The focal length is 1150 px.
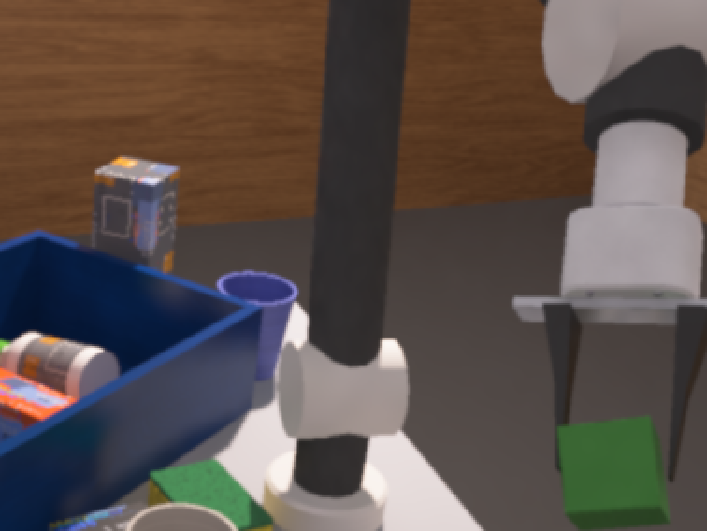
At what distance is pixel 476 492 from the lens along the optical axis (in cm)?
258.9

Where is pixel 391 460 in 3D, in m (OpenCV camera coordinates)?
(0.038, 0.198, 1.158)

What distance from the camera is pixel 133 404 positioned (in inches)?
39.32

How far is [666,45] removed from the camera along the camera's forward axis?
0.647 meters

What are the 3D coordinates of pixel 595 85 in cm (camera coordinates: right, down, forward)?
(13.2, -9.9, 65.6)

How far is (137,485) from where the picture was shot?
1043 millimetres

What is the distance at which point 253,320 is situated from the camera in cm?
116.3

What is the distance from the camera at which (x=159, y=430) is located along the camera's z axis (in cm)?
105.3

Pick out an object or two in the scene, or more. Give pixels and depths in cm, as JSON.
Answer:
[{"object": "block", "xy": [612, 473], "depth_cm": 57.2}, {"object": "bottle", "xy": [57, 363], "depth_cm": 108.7}]

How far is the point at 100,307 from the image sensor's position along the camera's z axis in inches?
49.63

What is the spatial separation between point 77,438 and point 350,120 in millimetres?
343

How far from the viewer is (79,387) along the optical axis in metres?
1.073
